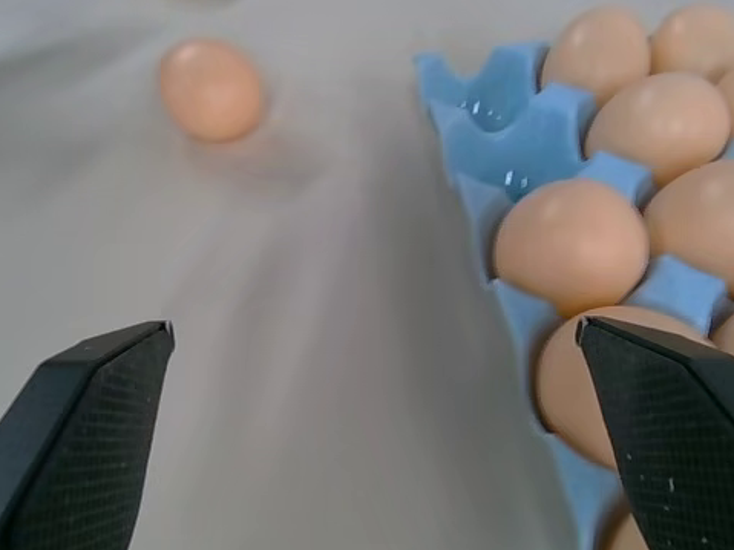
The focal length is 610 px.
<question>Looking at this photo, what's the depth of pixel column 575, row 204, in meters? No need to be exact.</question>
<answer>Somewhere near 0.16 meters.</answer>
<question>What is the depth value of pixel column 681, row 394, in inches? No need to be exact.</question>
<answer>The depth is 3 inches.</answer>
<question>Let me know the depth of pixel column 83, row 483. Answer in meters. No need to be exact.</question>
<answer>Somewhere near 0.07 meters.</answer>
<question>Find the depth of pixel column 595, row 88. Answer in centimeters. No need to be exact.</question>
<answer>Depth: 23 centimeters.</answer>
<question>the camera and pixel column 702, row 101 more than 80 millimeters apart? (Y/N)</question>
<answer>Y</answer>
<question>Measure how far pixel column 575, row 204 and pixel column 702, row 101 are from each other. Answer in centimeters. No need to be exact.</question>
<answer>7 centimeters</answer>
